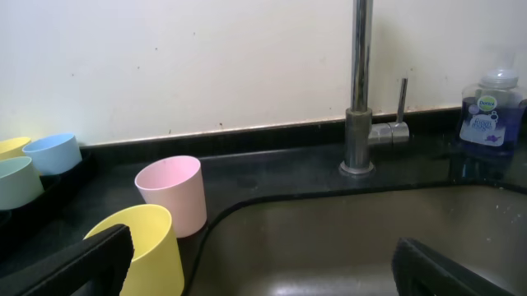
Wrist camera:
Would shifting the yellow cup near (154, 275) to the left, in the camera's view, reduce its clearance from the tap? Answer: no
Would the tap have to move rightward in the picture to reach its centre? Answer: no
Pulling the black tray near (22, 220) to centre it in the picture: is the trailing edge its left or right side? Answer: left
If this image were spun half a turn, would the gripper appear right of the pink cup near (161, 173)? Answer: no
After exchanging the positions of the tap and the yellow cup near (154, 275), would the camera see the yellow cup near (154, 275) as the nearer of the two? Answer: no
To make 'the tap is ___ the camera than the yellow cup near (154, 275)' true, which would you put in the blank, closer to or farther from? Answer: farther from
